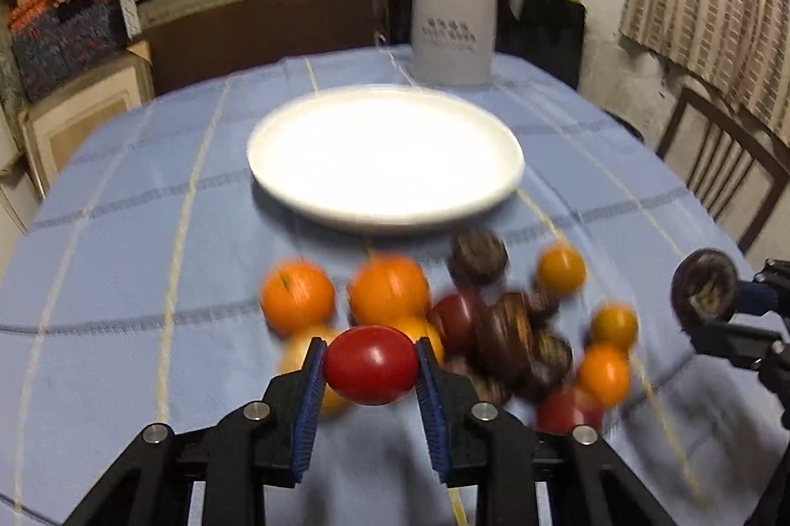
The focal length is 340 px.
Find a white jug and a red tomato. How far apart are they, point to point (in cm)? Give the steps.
White jug: at (453, 3), depth ≈ 37.1 cm
Red tomato: at (371, 364), depth ≈ 10.1 cm
Difference in the image plane ≈ 42.7 cm
Depth difference = 37.1 − 10.1 = 27.0 cm
Straight-line distance = √(difference in the image plane² + depth difference²) = √(42.7² + 27.0²) = 50.5 cm
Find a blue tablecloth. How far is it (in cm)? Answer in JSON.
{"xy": [115, 343], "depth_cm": 19.2}
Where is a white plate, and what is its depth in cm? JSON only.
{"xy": [505, 178], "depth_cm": 26.1}
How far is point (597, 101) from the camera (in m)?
1.249
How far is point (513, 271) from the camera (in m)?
0.229
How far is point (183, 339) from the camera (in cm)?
19.8
